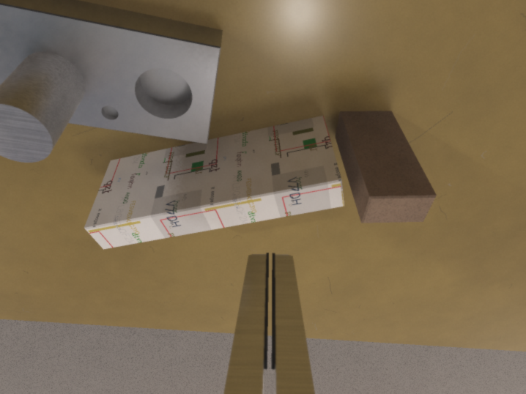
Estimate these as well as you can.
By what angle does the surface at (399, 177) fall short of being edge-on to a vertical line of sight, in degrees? 0°
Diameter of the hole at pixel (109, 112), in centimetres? 0.8 centimeters
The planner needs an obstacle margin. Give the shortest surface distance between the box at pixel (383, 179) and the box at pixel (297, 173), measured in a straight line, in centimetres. 0.5 centimeters
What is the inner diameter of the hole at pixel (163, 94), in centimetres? 2.8 centimeters
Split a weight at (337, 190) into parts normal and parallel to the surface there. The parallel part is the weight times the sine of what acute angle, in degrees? 1°
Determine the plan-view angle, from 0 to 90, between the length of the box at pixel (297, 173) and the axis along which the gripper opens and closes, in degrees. 12°
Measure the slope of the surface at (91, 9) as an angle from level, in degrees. 90°
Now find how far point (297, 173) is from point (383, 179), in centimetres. 4.1 centimeters
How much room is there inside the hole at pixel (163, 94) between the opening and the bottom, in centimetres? 1.3 centimeters
